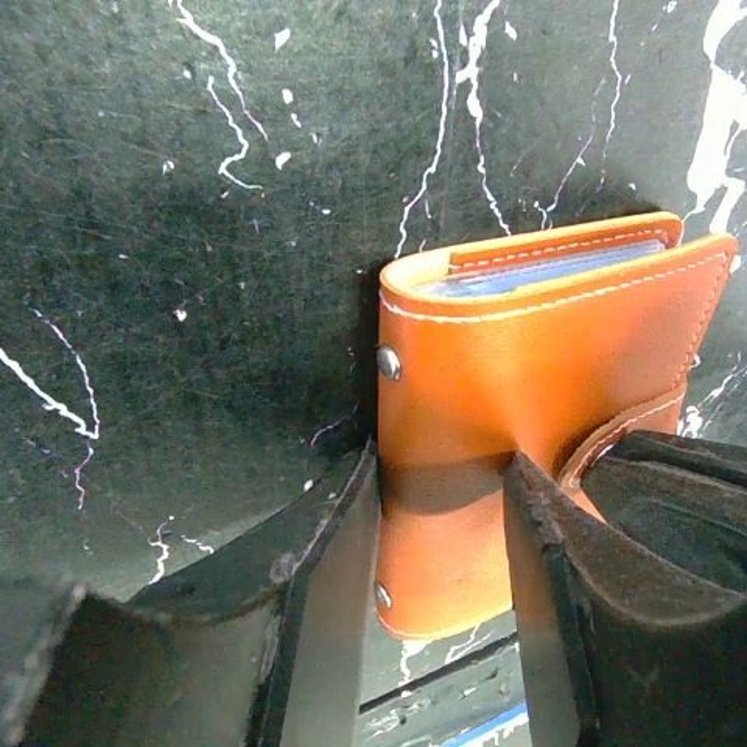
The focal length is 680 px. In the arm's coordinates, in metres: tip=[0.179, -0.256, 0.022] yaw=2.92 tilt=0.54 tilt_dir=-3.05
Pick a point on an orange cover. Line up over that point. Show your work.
Orange cover: at (545, 366)
Where the gripper would land: (437, 460)
Gap right in the picture ≈ 0.017 m
Gap up in the picture ≈ 0.028 m
Picture right, in the arm's axes = (cos(yaw), sin(yaw)) = (cos(2.92), sin(2.92)) = (-0.976, 0.220)
Picture up, in the arm's axes = (-sin(yaw), cos(yaw)) = (-0.220, -0.976)
Move = gap right × picture right + gap up × picture up = 0.017 × (-0.976, 0.220) + 0.028 × (-0.220, -0.976) = (-0.023, -0.024) m
Goal = tip + move = (0.179, -0.256) + (-0.023, -0.024) = (0.156, -0.280) m
Length of the move = √((-0.023)² + (-0.024)²) = 0.033 m
Lined up already (within 0.02 m)? 0.033 ≥ 0.02, so no
